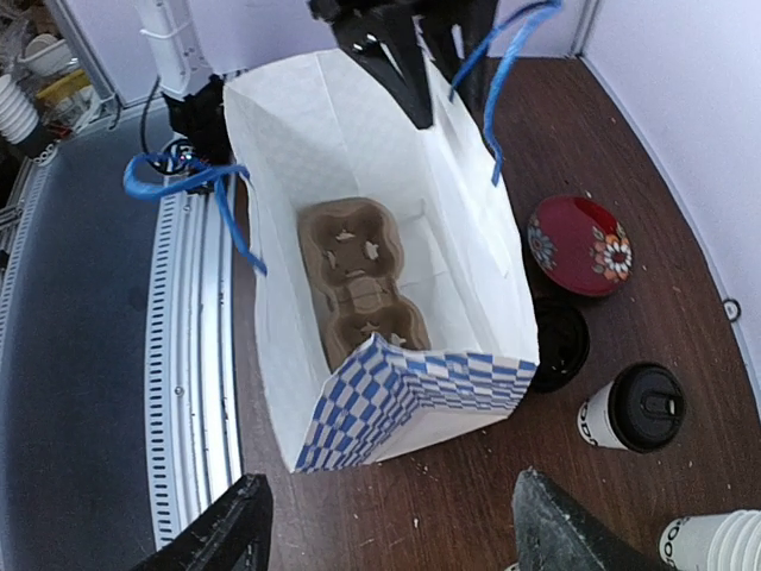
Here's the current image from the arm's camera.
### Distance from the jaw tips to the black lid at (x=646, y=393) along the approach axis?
18.2 cm or so.

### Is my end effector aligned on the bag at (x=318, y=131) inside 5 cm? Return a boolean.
False

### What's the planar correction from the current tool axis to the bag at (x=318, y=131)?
In gripper coordinates, pointing the fingers straight at the bag at (x=318, y=131) calls for a shift of 7.1 cm to the left and 7.3 cm up.

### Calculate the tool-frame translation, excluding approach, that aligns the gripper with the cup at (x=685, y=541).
Aligning the claw with the cup at (x=685, y=541) in the tool frame takes 32.8 cm to the right and 29.3 cm down.

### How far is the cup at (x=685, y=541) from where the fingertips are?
Distance is 45.0 cm.

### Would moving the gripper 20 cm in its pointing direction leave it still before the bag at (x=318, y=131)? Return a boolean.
True

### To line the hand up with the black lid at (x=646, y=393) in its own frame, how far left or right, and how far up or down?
Shift 23.8 cm to the right and 13.1 cm down.

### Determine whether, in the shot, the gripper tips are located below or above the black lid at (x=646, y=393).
The gripper tips appear below the black lid at (x=646, y=393) in the shot.

